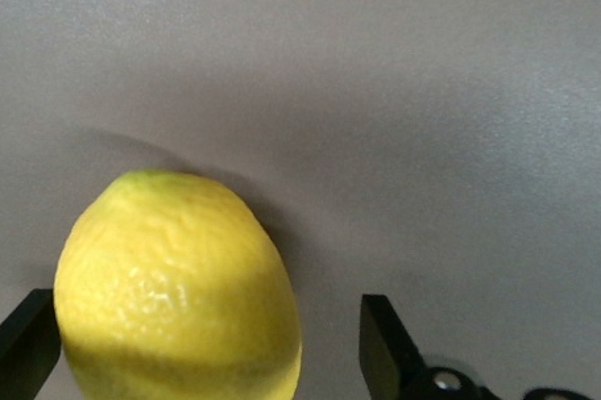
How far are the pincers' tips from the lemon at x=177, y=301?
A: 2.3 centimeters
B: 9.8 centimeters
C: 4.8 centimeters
C
